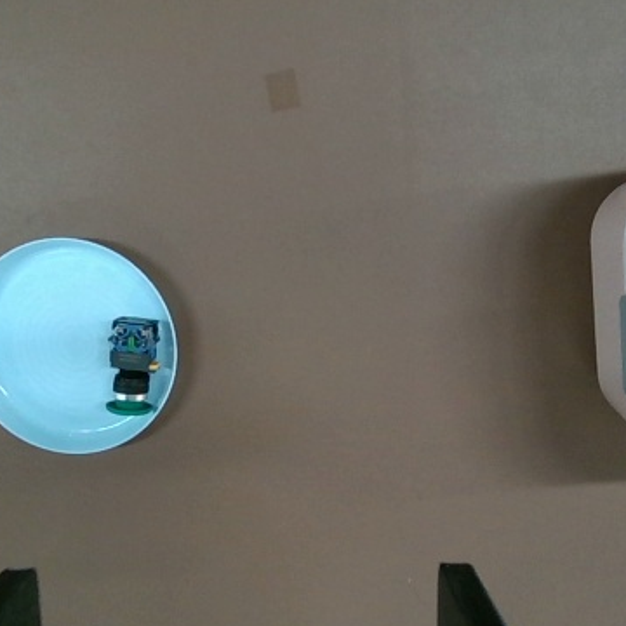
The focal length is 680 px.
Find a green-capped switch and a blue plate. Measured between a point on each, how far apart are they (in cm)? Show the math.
Green-capped switch: at (134, 364), depth ≈ 54.8 cm
Blue plate: at (26, 343), depth ≈ 57.6 cm
Offset in the image plane ≈ 10.0 cm
Depth offset = 57.6 - 54.8 = 2.8 cm
Total distance = √(offset in the image plane² + depth offset²) = √(10.0² + 2.8²) = 10.4 cm
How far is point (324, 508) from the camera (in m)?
0.588
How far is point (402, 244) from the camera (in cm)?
54.5
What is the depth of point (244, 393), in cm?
57.5
